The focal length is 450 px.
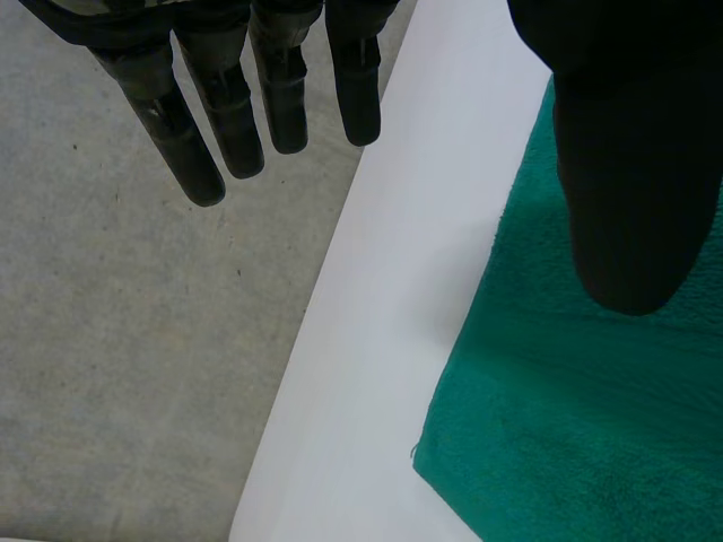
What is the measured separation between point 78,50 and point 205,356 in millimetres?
379

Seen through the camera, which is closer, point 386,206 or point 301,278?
point 386,206

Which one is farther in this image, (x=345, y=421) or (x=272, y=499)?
(x=272, y=499)

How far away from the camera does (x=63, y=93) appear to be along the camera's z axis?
486mm

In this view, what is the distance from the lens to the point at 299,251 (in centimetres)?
59.3

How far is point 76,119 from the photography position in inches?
19.37

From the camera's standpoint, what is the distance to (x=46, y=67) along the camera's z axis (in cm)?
47.9

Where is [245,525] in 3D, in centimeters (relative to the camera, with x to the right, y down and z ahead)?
(-13.9, 29.9, 52.4)

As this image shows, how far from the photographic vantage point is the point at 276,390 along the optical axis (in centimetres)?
59.1

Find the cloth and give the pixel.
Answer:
[586,417]

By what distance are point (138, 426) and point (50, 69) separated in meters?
0.42

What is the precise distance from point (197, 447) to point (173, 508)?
0.08m

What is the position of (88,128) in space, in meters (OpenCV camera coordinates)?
(-0.310, -0.166, 0.497)

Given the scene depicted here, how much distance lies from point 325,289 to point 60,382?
0.32 meters

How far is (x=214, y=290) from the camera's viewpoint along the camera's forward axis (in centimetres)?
55.7

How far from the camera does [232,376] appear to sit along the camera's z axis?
0.57 meters

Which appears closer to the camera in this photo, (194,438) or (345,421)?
(345,421)

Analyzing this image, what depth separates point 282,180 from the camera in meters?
0.58
